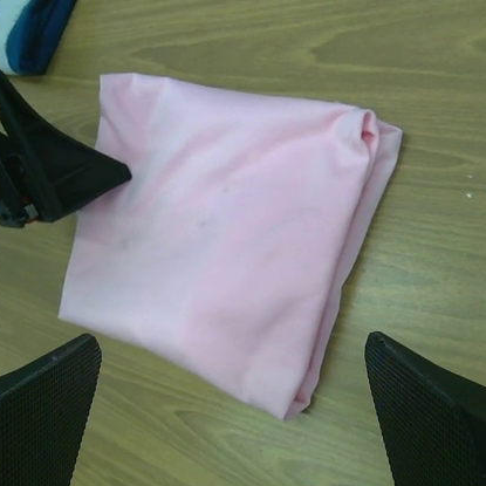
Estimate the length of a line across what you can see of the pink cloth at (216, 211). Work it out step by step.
Actual size ≈ 19.4 cm
Endpoints: (164, 356), (258, 95)
Size in pixels = √((258 - 164)² + (356 - 95)²) = 277 px
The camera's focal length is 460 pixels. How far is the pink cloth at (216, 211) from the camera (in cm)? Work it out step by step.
Distance from the camera = focal length × actual size / size in pixels = 460 × 19.4 / 277 = 32.2 cm
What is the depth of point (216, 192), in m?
0.331
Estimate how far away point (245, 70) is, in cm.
35.6
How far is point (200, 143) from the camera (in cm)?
33.7
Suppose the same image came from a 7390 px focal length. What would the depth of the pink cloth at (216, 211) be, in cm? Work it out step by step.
Distance from the camera = focal length × actual size / size in pixels = 7390 × 19.4 / 277 = 517.6 cm
